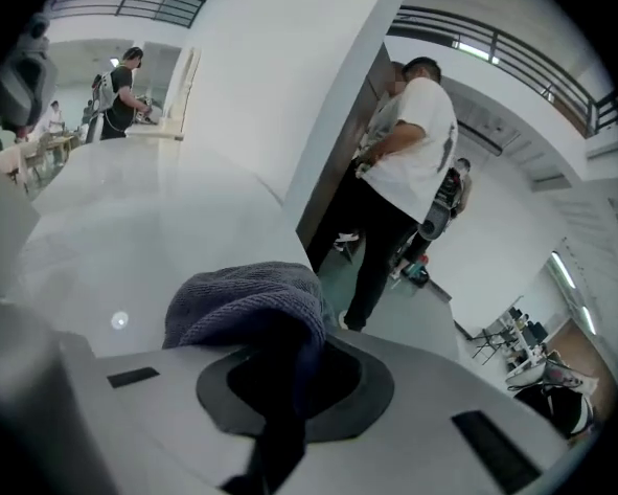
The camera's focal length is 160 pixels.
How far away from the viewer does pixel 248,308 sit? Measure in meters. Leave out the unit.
0.075
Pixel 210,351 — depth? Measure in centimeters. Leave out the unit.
6.5
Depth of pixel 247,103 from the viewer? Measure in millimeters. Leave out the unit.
416
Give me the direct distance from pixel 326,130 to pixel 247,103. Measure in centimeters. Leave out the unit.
33.1
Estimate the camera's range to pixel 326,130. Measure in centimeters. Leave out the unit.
36.1
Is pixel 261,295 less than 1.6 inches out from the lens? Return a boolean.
false
